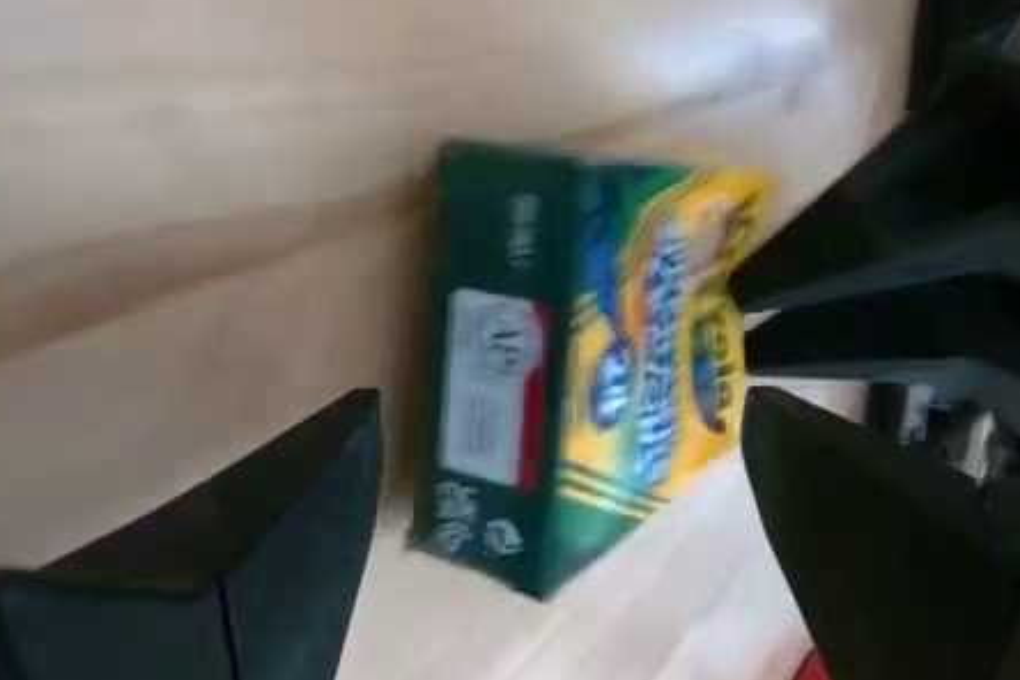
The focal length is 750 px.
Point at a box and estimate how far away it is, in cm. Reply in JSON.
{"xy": [586, 338], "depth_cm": 12.4}
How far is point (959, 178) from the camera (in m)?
0.172
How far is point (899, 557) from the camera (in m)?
0.072
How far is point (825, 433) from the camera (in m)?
0.088
